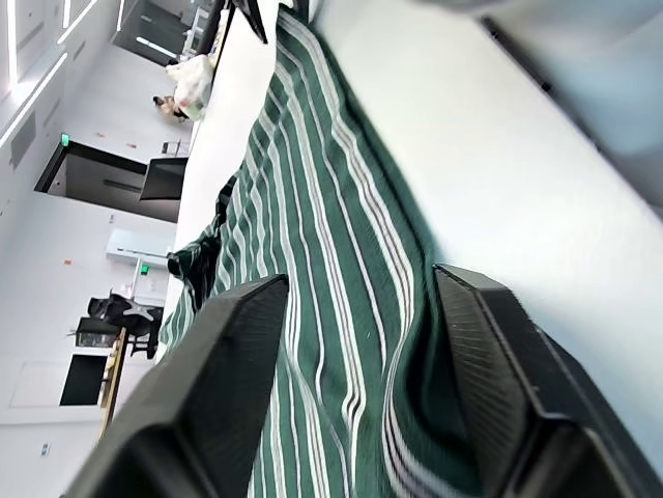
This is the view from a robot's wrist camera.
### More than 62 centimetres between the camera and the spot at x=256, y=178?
no

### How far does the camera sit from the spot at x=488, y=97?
about 11 centimetres

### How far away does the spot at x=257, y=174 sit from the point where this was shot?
about 30 centimetres

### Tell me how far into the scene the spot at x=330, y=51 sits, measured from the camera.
about 22 centimetres

